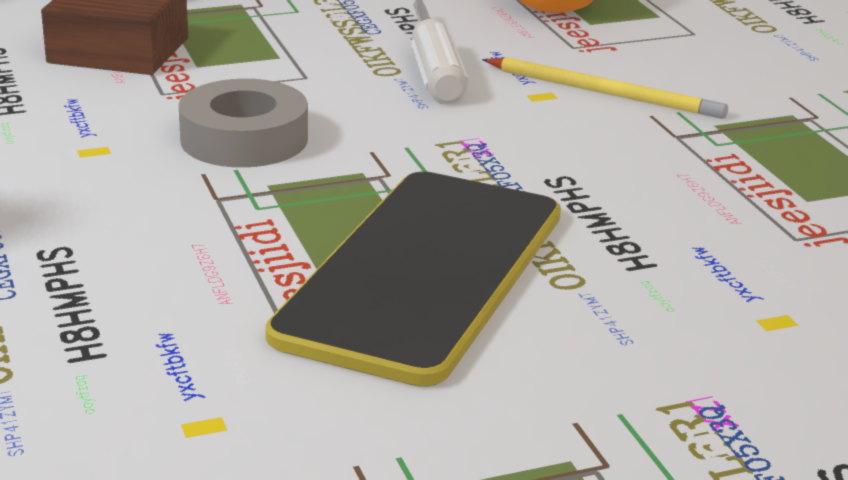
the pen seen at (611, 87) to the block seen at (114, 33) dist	26.2 centimeters
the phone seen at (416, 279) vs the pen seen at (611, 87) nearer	the phone
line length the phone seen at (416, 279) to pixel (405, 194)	7.5 centimeters
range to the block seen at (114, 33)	81.1 centimeters
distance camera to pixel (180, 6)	84.4 centimeters
